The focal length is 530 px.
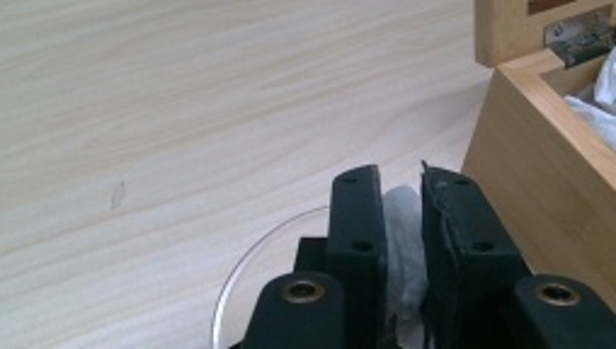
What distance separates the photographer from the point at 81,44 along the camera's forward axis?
0.346m

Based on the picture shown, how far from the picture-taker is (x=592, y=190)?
181 millimetres

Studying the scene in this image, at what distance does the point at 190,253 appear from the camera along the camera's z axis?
250 millimetres

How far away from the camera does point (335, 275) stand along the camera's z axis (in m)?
0.080

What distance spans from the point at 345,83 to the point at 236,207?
0.104 meters

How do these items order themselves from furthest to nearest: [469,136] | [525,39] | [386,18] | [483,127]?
[386,18] > [469,136] > [483,127] > [525,39]

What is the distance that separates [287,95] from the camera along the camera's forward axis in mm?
311

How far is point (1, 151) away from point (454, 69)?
260 millimetres

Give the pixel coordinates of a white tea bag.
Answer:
(401, 260)

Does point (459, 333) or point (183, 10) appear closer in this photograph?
point (459, 333)

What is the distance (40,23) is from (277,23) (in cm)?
15.4

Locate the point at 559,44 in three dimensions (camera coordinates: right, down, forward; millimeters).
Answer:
(108, -56, 218)

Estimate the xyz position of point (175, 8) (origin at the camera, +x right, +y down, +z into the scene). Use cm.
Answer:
(-8.8, -11.2, 36.7)

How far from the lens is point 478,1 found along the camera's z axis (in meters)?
0.207

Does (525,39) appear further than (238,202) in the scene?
No

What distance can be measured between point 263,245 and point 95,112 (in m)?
0.133

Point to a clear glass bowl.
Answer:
[258, 270]

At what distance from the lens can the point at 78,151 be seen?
29.2cm

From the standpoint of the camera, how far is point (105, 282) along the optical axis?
0.243m
